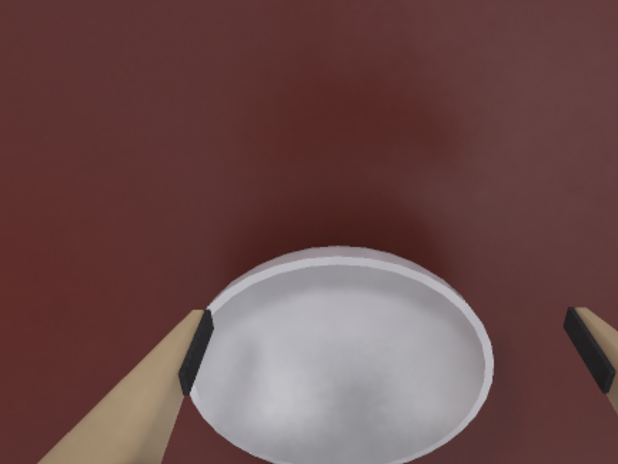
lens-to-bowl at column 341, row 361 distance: 20.5 cm.
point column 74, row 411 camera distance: 23.7 cm.
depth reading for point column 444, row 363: 18.9 cm.
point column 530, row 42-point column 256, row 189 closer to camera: Point column 530, row 42.
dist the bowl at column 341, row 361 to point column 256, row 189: 8.7 cm.
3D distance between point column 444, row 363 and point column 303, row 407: 6.5 cm.
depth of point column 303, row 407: 21.0 cm.
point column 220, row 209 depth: 17.3 cm.
